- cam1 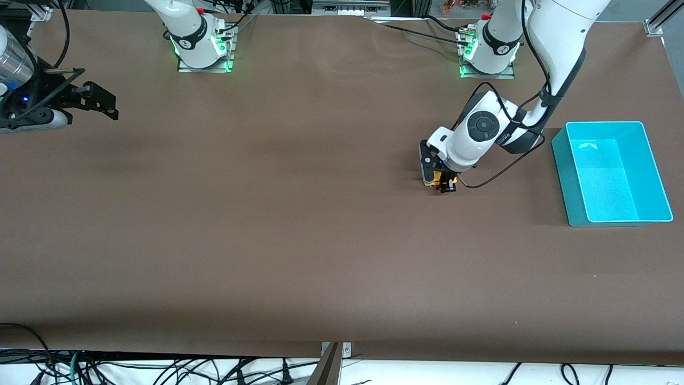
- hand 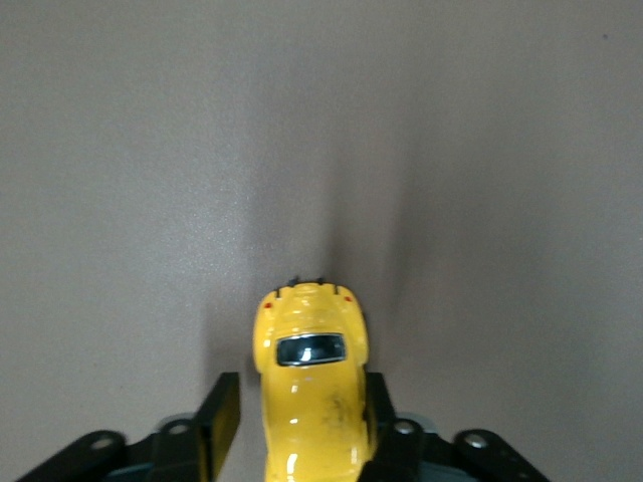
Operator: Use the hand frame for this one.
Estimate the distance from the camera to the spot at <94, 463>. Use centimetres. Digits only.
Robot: 9.9
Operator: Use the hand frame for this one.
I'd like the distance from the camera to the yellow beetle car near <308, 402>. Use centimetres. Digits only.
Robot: 13.1
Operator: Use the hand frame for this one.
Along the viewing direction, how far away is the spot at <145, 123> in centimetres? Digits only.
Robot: 16.2
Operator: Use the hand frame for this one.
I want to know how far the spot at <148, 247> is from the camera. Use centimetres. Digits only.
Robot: 16.6
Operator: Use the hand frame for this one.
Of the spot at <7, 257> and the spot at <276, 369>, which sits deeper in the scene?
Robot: spot at <7, 257>
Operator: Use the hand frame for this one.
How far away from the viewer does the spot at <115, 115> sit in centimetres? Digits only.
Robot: 16.2
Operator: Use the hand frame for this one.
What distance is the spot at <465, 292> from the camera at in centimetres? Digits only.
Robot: 17.3
